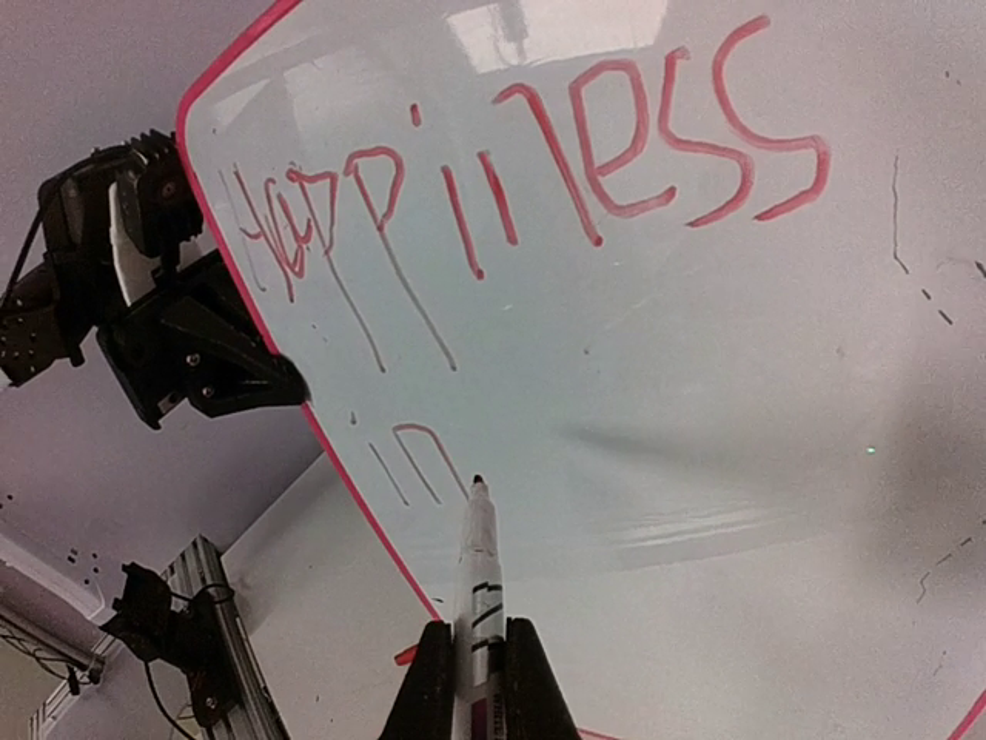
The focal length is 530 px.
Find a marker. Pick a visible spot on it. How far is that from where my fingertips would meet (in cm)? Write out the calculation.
Where the fingertips would meet: pixel (491, 636), depth ≈ 9.4 cm
Marker: pixel (478, 720), depth ≈ 7.7 cm
Forward = object depth - fingertip depth = 7.7 - 9.4 = -1.7 cm
Right of the fingertips ≈ -0.3 cm
Down from the fingertips ≈ 0.8 cm
Total distance = sqrt(forward^2 + right^2 + down^2) = sqrt((-1.7)^2 + (-0.3)^2 + 0.8^2) = 1.9 cm
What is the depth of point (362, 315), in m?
0.18
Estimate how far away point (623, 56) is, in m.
0.10
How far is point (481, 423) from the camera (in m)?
0.18
